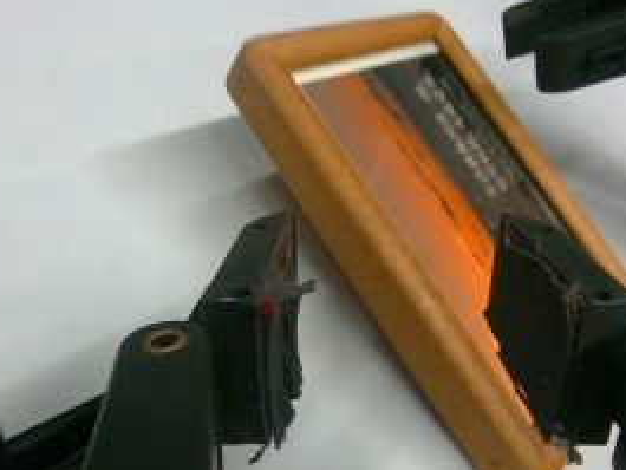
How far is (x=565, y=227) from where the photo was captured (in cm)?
21.4

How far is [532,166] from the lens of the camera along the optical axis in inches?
8.69

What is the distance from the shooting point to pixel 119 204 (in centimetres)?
19.4

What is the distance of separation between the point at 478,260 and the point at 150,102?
0.517 feet

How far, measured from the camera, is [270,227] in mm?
102

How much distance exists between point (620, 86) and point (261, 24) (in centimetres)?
34.1

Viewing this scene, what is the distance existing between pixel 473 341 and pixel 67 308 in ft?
0.417

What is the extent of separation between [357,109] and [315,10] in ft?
0.602

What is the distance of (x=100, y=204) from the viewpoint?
0.191 metres

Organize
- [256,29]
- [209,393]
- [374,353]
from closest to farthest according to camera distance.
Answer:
[209,393] → [374,353] → [256,29]

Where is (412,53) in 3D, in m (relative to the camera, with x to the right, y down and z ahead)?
(0.044, -0.080, 0.223)

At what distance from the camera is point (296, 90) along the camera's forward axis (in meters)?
0.172

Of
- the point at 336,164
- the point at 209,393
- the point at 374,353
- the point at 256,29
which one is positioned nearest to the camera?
the point at 209,393

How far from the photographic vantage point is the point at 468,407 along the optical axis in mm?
155

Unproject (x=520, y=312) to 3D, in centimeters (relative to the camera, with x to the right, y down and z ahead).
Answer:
(3.8, 1.4, 9.1)

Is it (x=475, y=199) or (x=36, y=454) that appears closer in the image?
(x=36, y=454)

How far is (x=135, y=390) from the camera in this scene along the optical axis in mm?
62

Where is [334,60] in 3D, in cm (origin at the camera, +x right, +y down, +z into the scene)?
(0.8, -6.7, 19.6)

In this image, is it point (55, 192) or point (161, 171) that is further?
point (161, 171)

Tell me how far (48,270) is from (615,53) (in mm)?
223

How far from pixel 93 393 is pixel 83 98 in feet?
0.428

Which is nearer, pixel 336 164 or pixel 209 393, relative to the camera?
pixel 209 393

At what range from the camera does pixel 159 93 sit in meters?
0.240
